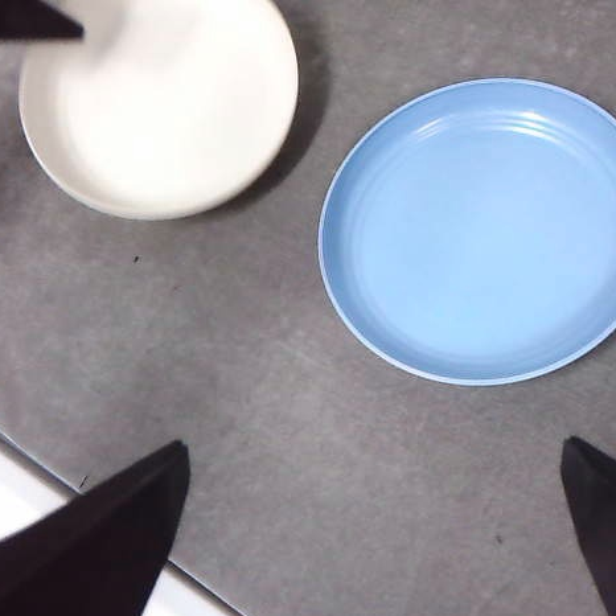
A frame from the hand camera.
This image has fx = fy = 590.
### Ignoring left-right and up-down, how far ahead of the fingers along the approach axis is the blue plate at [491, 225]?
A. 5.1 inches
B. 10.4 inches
B. 10.4 inches

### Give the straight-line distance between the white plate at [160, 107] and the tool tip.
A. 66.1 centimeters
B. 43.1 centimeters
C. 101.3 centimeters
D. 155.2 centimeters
B. 43.1 centimeters

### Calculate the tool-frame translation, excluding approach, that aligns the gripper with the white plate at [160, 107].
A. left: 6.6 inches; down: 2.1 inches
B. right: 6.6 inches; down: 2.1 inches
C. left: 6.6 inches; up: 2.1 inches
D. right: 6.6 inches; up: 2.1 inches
C. left: 6.6 inches; up: 2.1 inches

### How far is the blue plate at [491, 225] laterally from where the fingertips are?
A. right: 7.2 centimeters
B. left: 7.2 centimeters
A. right: 7.2 centimeters

